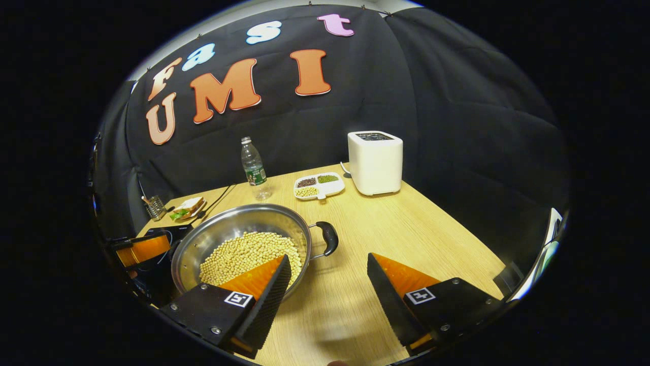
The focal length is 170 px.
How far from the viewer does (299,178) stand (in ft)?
1.86

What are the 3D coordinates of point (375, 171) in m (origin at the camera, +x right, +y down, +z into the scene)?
(0.116, -0.041, 0.371)

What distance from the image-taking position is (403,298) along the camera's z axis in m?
0.07

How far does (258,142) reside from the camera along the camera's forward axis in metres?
0.66

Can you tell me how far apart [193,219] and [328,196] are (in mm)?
472

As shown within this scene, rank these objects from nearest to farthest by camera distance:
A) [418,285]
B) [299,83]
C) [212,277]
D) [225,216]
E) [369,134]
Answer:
[418,285] < [212,277] < [225,216] < [369,134] < [299,83]

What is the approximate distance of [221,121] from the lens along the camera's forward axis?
0.57 meters

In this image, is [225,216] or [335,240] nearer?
[335,240]

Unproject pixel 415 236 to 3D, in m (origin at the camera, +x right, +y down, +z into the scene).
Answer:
(0.170, 0.106, 0.263)

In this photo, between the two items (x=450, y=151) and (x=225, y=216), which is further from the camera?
(x=450, y=151)

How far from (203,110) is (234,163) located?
0.35m

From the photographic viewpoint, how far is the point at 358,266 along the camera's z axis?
0.755 ft

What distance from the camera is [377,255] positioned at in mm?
132

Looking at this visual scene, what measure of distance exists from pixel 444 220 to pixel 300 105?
695 mm

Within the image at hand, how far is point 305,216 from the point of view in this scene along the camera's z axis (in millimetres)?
384

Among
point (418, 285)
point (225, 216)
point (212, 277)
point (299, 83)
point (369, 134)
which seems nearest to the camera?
point (418, 285)

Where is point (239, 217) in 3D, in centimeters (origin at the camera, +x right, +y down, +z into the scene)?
(-18.9, 7.6, 31.2)

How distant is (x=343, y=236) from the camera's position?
0.30 metres

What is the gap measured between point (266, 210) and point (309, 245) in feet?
0.48

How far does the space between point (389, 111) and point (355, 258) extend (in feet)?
2.47

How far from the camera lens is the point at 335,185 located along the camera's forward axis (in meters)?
0.47

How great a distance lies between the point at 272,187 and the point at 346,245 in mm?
390

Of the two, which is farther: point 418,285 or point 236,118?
point 236,118
